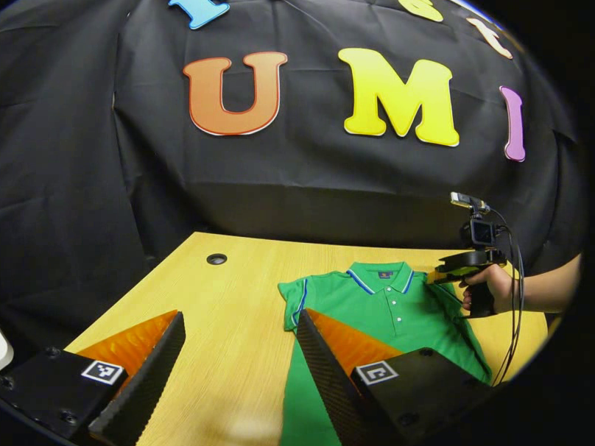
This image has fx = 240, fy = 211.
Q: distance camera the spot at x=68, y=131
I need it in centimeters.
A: Somewhere near 33 centimeters.
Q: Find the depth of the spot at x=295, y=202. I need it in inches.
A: It's roughly 25 inches from the lens.
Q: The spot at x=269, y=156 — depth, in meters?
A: Its depth is about 0.59 meters.
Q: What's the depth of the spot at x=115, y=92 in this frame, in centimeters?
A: The camera is 42 centimeters from the spot at x=115, y=92.
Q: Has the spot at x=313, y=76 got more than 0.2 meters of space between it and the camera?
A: Yes
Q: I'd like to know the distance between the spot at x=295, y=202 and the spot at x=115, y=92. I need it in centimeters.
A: Best guess: 66 centimeters.
